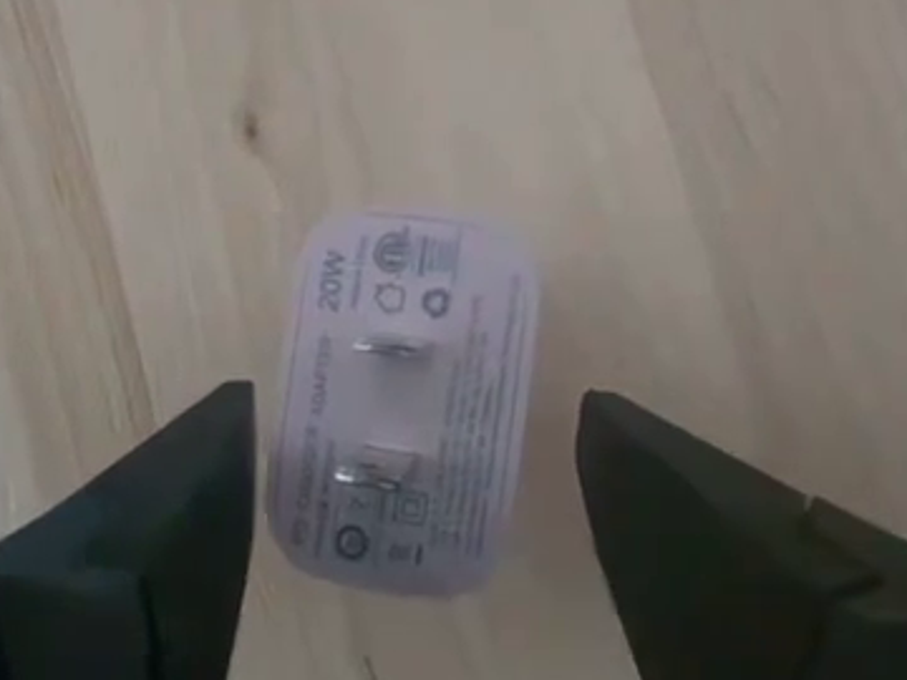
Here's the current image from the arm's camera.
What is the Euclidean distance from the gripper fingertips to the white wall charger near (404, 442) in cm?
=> 2.5
